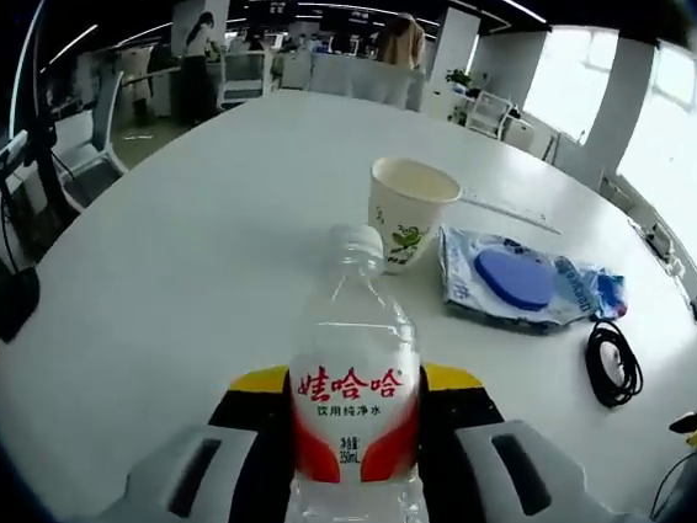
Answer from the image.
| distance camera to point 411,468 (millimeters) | 72 |
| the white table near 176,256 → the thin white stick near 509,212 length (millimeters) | 449 |
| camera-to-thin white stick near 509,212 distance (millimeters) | 356 |
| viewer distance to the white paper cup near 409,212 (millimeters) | 174 |
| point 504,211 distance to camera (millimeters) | 356 |
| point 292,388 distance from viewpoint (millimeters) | 85 |
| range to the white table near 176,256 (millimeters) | 196 |
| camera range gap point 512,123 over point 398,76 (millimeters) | 1546 |
